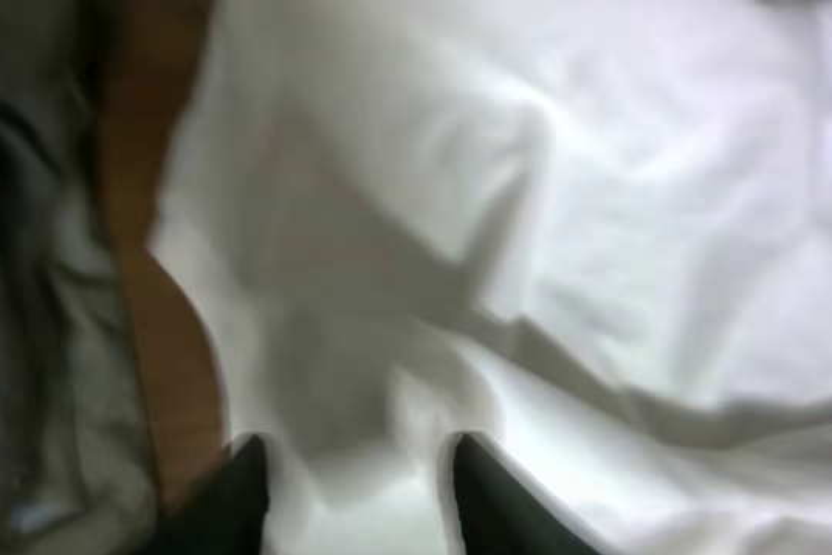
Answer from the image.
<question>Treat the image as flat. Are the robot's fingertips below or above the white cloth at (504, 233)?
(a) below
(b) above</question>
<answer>a</answer>
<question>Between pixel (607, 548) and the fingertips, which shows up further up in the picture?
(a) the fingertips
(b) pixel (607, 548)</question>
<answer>a</answer>
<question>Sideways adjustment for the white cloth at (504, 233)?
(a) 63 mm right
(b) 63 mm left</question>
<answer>a</answer>
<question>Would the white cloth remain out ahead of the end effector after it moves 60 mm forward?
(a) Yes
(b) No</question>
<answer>a</answer>
